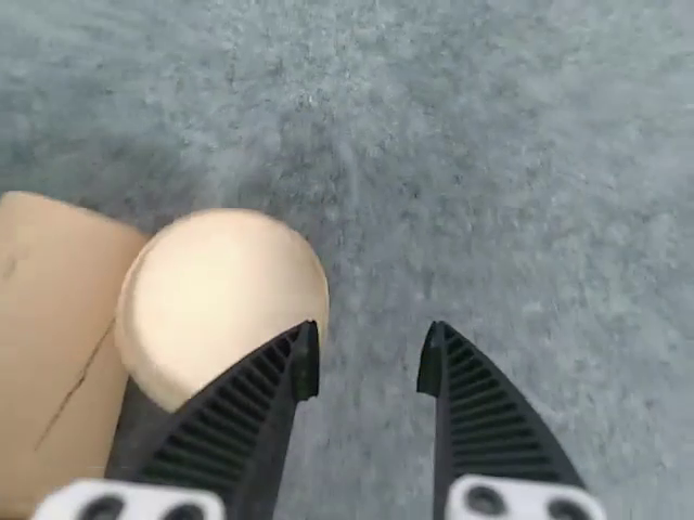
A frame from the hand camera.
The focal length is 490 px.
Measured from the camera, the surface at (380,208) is 22.7 cm away.
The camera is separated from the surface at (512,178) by 23.9 cm.
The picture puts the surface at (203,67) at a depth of 22.2 cm.
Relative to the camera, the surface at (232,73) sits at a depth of 22.3 cm.
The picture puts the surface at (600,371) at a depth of 23.4 cm.
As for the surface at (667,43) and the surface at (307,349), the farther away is the surface at (667,43).
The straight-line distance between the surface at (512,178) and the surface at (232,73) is 14.0 cm.
